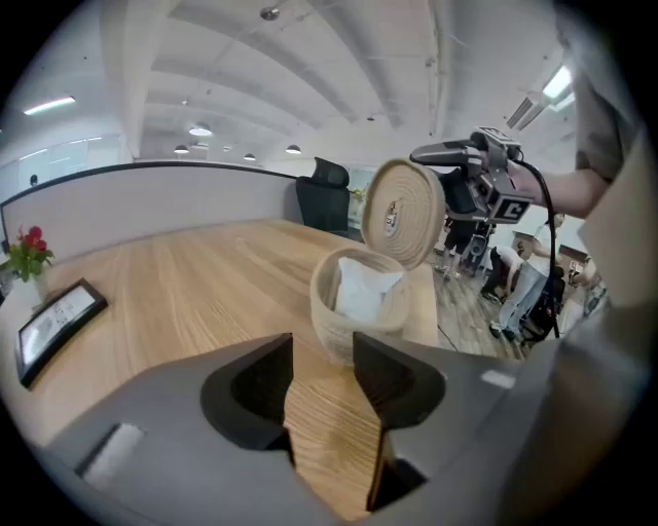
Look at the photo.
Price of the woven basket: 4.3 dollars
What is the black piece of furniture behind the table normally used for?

Sitting on.

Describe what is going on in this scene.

A gripper reaches over a wooden table toward a woven basket with something white inside, while another gripper device, worn or held by a person, is beside the basket's raised lid. A framed item and a vase of red flowers sit on the left side of the table. Behind it are an office chair, a low partition and some people in a bright room.

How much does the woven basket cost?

The woven basket costs 4.3 dollars.

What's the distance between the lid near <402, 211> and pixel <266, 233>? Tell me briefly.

Straight-line distance, the lid near <402, 211> to pixel <266, 233>: 48.0 cm.

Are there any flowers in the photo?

Yes, red ones.

